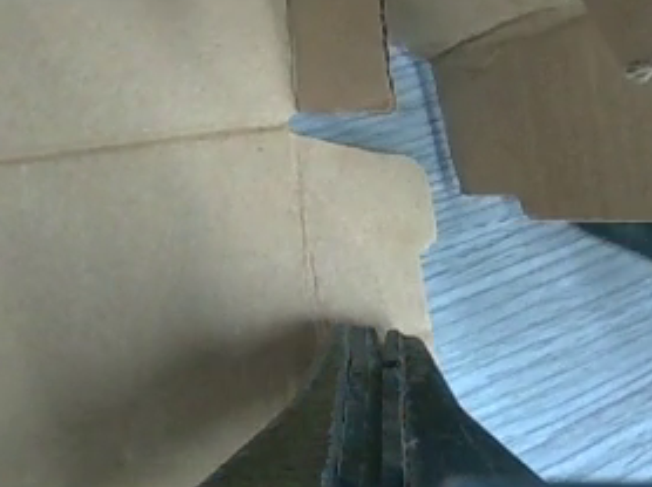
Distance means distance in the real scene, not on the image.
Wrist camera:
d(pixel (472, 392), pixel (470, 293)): 1.8 cm
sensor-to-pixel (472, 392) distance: 16.4 cm
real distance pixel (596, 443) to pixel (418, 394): 7.6 cm
